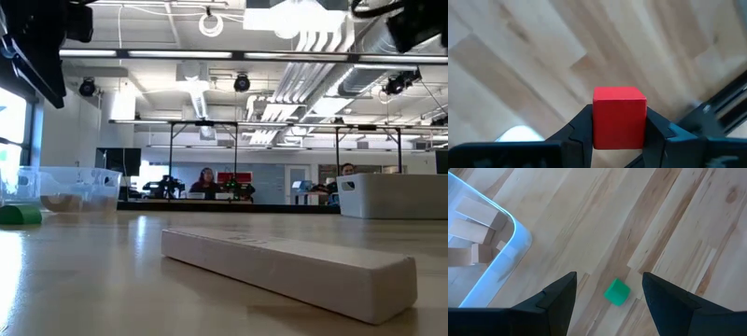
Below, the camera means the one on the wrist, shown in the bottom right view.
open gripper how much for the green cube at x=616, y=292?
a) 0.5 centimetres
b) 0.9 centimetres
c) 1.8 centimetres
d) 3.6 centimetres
d
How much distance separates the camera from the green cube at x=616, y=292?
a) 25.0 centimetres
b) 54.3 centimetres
a
